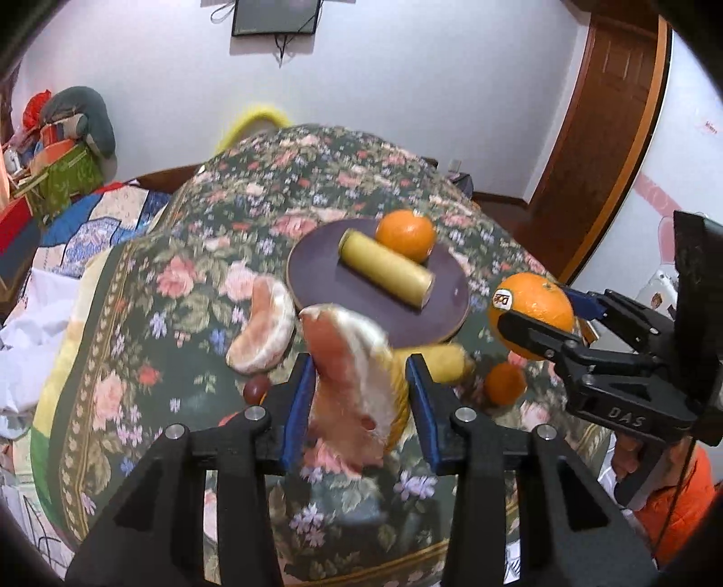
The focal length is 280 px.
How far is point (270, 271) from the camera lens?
276mm

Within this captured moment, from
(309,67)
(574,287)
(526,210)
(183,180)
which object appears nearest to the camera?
(183,180)

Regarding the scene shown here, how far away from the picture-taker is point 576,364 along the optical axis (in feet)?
0.33

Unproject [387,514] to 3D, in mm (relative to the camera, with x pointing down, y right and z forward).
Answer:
(143, 16, 135)

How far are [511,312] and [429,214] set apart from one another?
327mm

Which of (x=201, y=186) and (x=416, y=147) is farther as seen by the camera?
(x=416, y=147)

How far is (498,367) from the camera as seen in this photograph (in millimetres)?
214

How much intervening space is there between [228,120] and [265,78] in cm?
28.4

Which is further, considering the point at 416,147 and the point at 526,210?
the point at 526,210

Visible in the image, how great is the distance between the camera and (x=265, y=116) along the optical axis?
3.764 ft

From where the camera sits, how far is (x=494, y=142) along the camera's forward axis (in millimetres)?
1625

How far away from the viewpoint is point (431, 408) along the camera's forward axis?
80 millimetres

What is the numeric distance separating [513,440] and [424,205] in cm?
45.8

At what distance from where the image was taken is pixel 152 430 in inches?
5.48

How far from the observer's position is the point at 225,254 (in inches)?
10.78

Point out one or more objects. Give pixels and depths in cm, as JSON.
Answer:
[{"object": "dark purple plate", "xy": [326, 276], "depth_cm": 28.6}, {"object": "pomelo wedge", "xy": [350, 375], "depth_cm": 10.9}, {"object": "grape", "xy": [256, 389], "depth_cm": 17.7}, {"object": "cloth", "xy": [190, 253], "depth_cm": 26.3}]

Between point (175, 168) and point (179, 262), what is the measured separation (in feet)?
2.40

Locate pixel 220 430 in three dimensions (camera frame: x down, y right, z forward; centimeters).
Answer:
(4.1, -4.2, 6.6)
